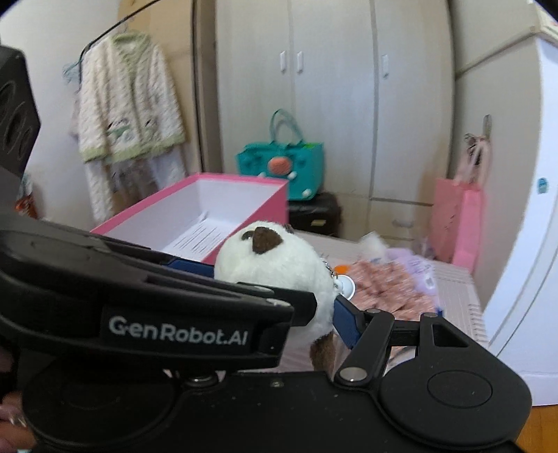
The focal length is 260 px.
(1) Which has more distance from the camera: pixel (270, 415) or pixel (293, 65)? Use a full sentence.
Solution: For pixel (293, 65) versus pixel (270, 415), the deeper object is pixel (293, 65).
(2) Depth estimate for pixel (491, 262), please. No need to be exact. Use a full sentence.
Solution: Looking through the camera, pixel (491, 262) is about 52 cm away.
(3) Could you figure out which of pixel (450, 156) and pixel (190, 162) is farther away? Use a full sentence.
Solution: Looking at pixel (450, 156) and pixel (190, 162), the one further back is pixel (190, 162).
